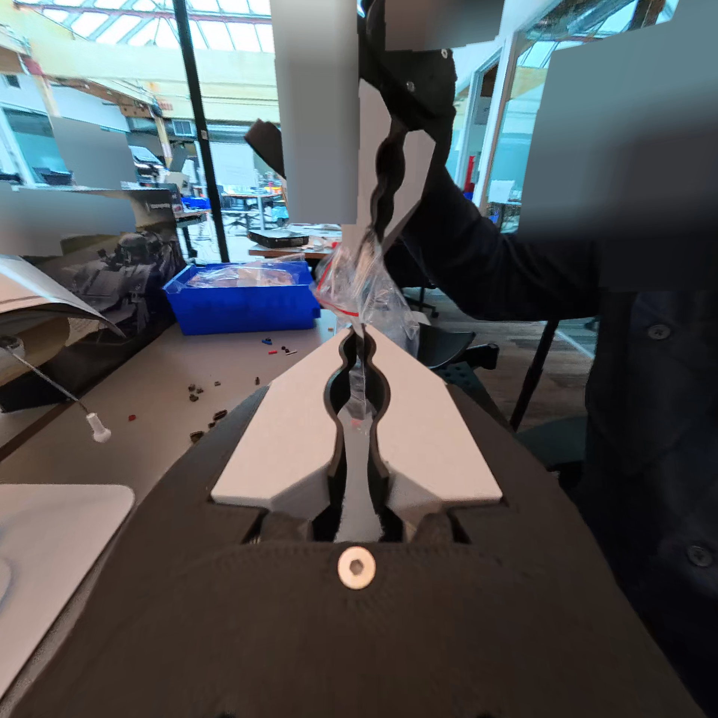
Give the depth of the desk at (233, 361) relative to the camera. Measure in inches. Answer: Depth: 21.2 in.
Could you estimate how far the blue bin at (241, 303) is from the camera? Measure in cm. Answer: The camera is 59.7 cm from the blue bin at (241, 303).
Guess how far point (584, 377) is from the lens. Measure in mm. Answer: It's roughly 1870 mm from the lens.
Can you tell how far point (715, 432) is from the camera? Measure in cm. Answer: Roughly 25.1 cm from the viewpoint.
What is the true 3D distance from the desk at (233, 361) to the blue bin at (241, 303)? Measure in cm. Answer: approx 12.9 cm
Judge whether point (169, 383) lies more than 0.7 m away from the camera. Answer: no
